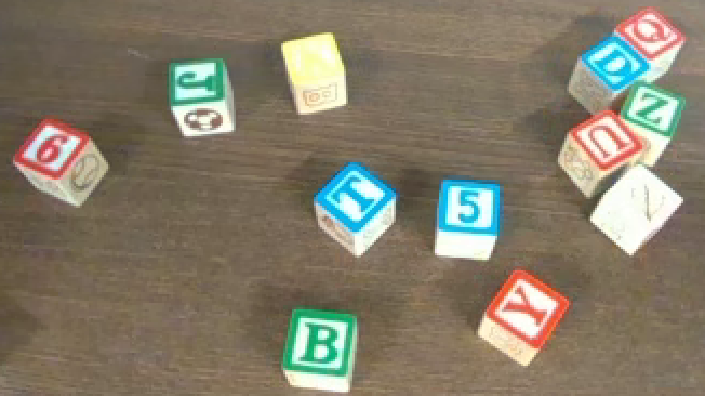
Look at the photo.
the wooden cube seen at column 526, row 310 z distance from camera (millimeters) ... 333
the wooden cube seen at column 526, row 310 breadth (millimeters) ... 29
